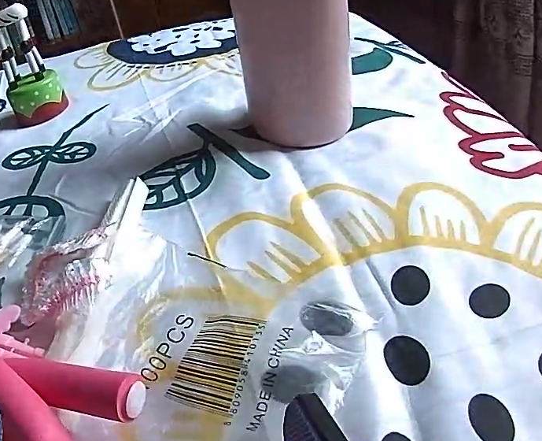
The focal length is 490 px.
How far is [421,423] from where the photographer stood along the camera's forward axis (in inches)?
5.55

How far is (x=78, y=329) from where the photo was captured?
0.167 meters

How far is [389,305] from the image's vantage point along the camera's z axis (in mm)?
179

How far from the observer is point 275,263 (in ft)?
0.658

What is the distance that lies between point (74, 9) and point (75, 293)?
1.355 metres

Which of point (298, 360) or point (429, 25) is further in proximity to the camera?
point (429, 25)

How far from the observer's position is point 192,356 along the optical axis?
0.545 feet

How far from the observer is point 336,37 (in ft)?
0.793

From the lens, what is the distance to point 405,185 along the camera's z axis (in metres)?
0.237

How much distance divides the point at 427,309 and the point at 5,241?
0.653 ft

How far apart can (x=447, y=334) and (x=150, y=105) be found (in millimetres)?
257

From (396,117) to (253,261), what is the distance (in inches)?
5.92

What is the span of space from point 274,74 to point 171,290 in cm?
13.0

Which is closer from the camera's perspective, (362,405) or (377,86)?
(362,405)

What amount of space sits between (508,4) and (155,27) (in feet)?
3.505

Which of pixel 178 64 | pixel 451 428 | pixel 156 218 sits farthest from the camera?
pixel 178 64

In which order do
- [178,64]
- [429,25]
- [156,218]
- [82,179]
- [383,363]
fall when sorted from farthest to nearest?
[429,25] → [178,64] → [82,179] → [156,218] → [383,363]

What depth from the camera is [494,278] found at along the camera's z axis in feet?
0.612

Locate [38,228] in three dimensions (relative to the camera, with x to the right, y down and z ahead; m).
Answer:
(-0.120, 0.003, 0.232)

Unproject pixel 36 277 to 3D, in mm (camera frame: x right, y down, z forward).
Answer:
(-102, 24, 193)

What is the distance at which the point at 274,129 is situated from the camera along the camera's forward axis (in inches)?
10.75

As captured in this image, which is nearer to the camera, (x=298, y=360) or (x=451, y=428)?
(x=451, y=428)

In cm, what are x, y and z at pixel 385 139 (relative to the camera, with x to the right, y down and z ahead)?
(6.7, -4.6, 27.3)
